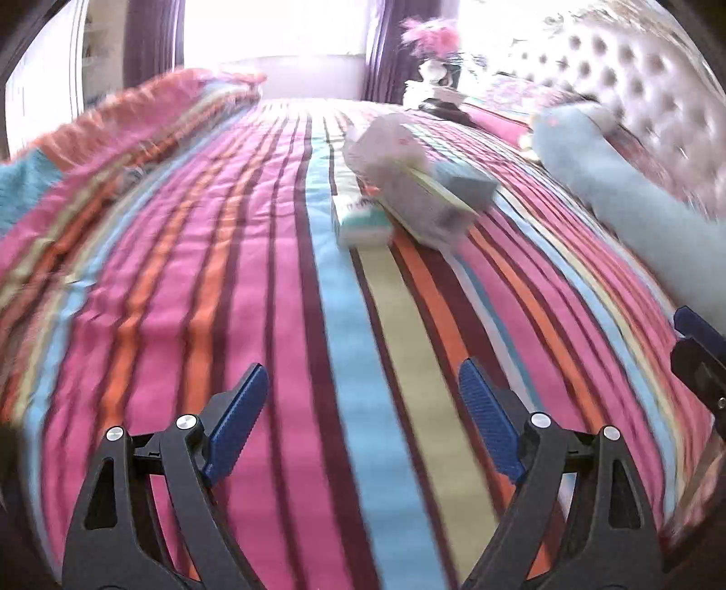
The bedspread at (254,282) sits 21.0 centimeters from the camera.
The green-white carton at (361,220) sits 25.1 centimeters from the camera.
The surface at (527,400) sits 15.8 centimeters from the camera.
The surface at (422,313) sits 20.4 centimeters from the camera.
The grey box at (424,204) sits 24.1 centimeters from the camera.
The surface at (198,243) sits 23.5 centimeters from the camera.
The distance between the lens and the surface at (529,236) is 31.5 centimeters.
